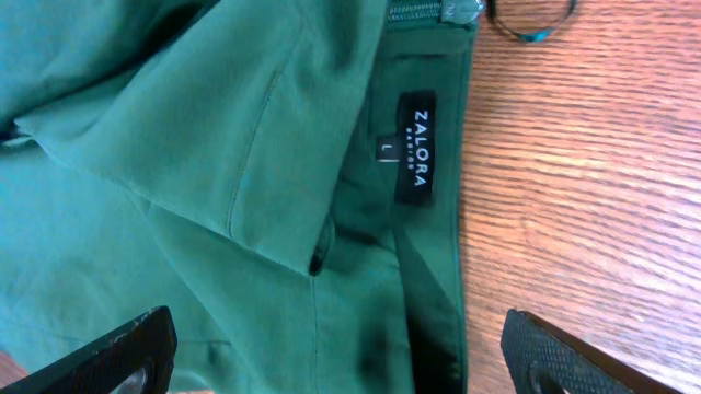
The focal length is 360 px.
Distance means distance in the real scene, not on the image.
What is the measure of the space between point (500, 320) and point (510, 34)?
10.4 centimetres

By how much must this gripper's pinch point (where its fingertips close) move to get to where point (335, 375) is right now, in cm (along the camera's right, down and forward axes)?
(-0.4, 3.7, 4.7)

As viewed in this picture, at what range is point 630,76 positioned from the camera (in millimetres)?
110

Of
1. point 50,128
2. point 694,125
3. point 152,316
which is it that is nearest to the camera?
point 152,316

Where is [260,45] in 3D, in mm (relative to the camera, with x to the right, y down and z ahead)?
(-30, -53, 123)

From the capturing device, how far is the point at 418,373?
14.7cm

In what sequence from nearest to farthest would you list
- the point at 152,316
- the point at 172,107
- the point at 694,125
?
the point at 152,316, the point at 694,125, the point at 172,107

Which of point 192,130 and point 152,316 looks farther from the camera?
point 192,130

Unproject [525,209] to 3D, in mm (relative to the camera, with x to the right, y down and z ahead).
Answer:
(63, 5, 126)

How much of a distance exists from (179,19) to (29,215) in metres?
0.208

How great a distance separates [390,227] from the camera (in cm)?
14.4

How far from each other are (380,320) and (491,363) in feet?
0.149

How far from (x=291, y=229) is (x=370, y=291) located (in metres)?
0.043

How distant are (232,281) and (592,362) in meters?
0.131

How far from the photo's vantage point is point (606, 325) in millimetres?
120

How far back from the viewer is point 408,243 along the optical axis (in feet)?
0.467

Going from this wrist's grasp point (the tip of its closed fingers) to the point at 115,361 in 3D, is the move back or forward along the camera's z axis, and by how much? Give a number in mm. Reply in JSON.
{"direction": "back", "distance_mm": 25}

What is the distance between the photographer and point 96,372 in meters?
0.065

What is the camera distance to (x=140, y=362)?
78mm

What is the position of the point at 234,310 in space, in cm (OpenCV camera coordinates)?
(-4.8, 4.9, 15.2)

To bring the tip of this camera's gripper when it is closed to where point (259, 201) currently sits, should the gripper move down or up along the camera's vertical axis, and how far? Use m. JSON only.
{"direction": "up", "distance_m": 0.033}

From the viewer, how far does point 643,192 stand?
0.366ft

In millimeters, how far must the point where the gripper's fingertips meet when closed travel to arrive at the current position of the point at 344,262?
52

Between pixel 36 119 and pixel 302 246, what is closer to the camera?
pixel 302 246

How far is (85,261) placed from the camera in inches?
8.90

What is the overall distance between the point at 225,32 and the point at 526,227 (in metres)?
0.127

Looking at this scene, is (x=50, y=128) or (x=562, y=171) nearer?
(x=562, y=171)
